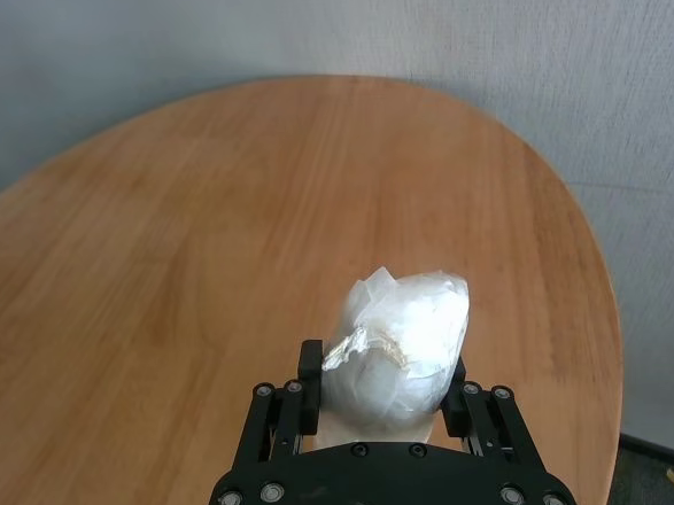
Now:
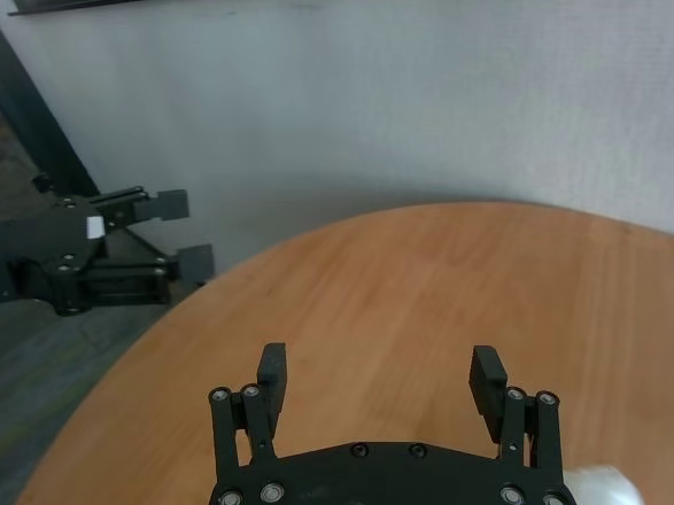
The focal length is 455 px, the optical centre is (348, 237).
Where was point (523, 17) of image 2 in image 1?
out of view
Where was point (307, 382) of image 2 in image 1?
[79, 256]
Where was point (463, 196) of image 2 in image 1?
[235, 84]
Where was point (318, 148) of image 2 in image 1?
[99, 65]
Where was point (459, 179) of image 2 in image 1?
[227, 68]
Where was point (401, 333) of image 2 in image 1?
[164, 198]
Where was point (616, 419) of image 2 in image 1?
[321, 213]
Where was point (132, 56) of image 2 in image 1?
out of view
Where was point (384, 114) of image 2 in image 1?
[142, 14]
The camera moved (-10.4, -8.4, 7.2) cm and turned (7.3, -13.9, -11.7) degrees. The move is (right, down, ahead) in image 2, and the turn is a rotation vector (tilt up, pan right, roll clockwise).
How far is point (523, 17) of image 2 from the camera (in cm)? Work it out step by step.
In image 1: out of view, so can't triangulate
Depth by eye ≈ 38.9 cm
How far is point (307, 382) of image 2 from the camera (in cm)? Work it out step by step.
In image 1: (79, 256)
Lens distortion: small
With the camera's turn undone = (79, 256) rotated by (-7.3, 13.9, 11.7) degrees = (206, 270)
Shift in y = 270 - 382 = -112 px
Pixels from centre = 270 - 237 = 33 px
Depth = (focal length · move down - pixels from centre · move ahead) / shift = (455 · (-8.4) - 33 · 7.2) / (-112) = (-3822 - 237.6) / (-112) = -4059.6 / (-112) = 36.2 cm
